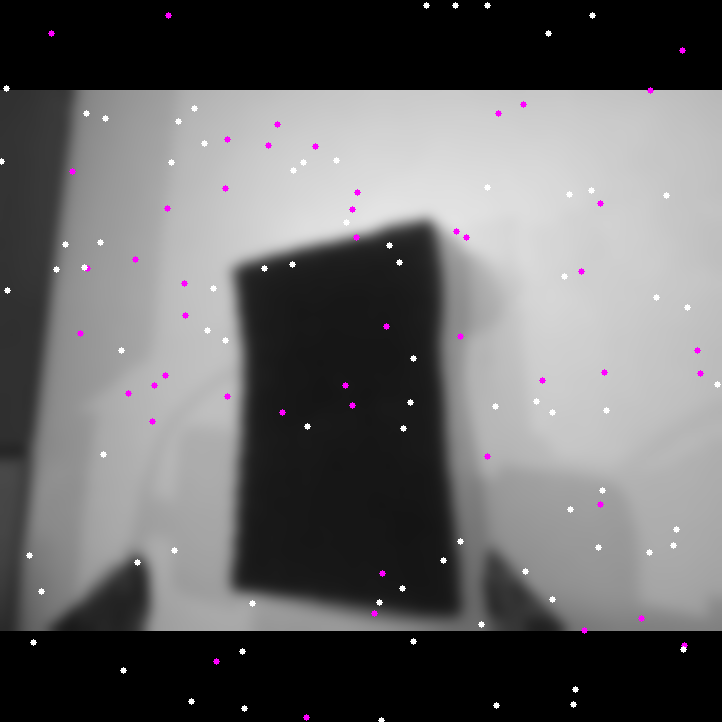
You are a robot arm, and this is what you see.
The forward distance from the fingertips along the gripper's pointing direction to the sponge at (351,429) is 0.052 m.
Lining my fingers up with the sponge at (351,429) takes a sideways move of 0.003 m right.
